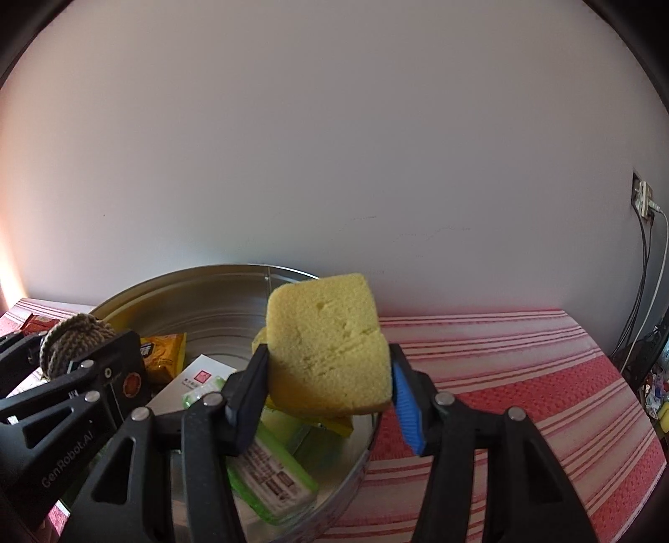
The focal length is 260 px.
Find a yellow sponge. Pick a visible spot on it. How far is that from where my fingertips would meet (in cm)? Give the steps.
Where the fingertips would meet: pixel (326, 359), depth ~ 12.9 cm
Yellow sponge: pixel (326, 342), depth ~ 11.3 cm
Ahead = object depth - fingertip depth = 11.3 - 12.9 = -1.6 cm
Right of the fingertips ~ 0.0 cm
Down from the fingertips ~ -1.3 cm
Straight-line distance = sqrt(ahead**2 + right**2 + down**2) = sqrt((-1.6)**2 + 0.0**2 + (-1.3)**2) = 2.1 cm
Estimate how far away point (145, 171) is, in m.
0.207
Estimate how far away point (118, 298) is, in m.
0.179
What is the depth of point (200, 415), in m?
0.067
